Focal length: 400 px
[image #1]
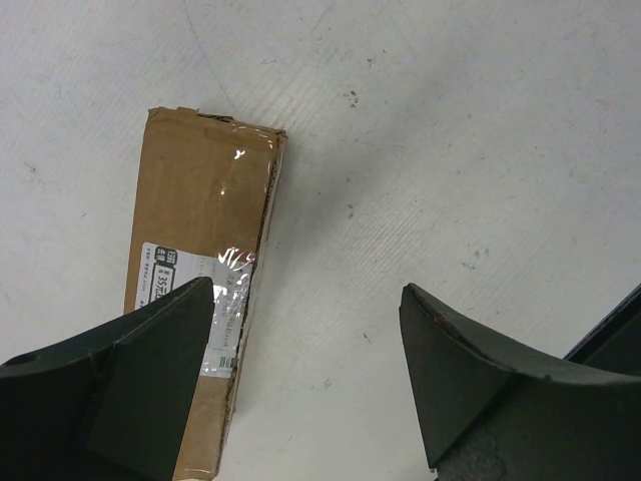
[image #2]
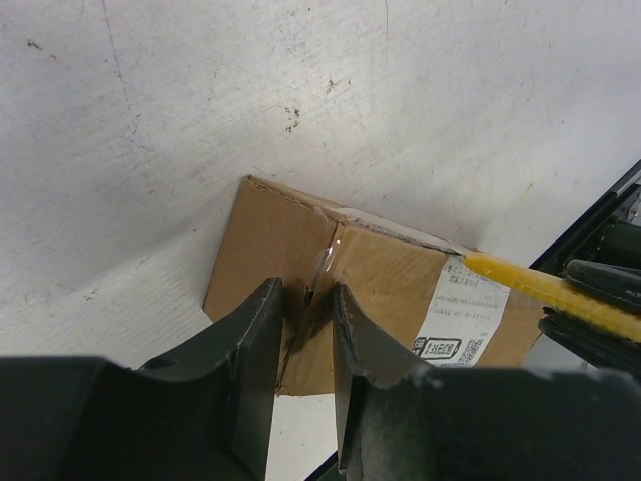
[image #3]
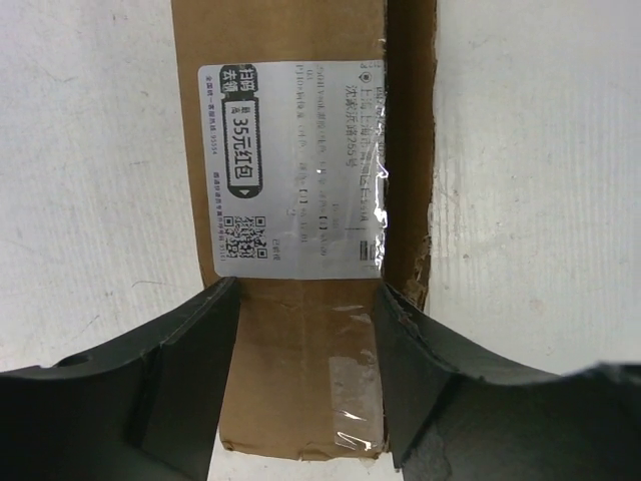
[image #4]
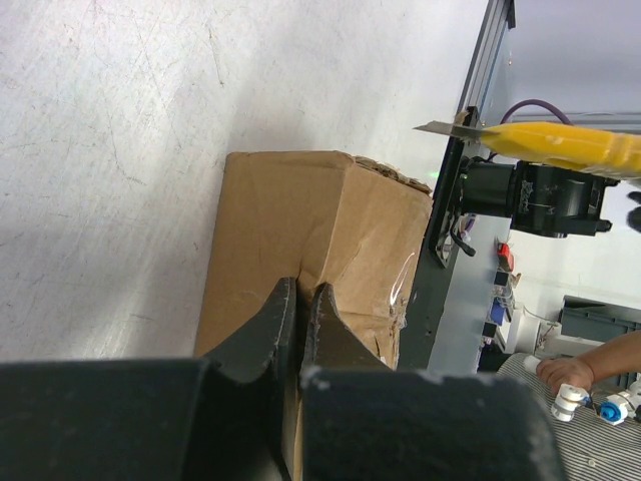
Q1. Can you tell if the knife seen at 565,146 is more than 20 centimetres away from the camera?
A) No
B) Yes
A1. A)

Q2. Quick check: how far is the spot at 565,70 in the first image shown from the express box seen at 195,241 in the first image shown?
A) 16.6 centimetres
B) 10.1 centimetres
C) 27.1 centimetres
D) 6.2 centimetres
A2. C)

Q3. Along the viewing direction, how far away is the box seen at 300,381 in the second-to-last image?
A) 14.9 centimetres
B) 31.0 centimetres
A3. A)

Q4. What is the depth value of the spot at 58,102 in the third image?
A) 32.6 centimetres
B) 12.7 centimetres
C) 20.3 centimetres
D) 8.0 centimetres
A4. C)

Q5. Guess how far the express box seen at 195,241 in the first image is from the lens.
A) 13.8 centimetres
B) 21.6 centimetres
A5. B)

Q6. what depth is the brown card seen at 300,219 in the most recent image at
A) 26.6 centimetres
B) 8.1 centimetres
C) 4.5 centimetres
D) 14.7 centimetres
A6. D)

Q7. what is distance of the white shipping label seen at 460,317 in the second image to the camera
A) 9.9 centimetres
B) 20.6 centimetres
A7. B)

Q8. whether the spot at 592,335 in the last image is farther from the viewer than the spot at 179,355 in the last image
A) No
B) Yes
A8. B)

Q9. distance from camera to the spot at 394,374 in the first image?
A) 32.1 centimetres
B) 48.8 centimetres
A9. A)

